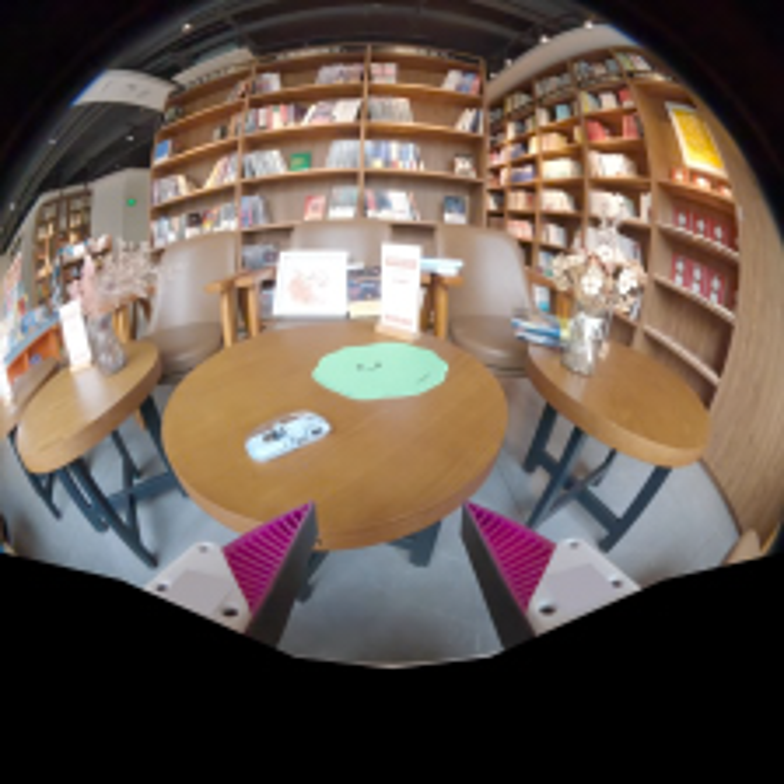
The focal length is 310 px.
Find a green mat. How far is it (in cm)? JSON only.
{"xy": [379, 369], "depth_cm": 57.0}
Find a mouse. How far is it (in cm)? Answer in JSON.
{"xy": [288, 439], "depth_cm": 36.5}
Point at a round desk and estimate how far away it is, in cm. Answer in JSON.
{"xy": [386, 474], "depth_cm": 34.6}
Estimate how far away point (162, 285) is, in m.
1.081
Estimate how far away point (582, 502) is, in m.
0.814
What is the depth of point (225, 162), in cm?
146.7
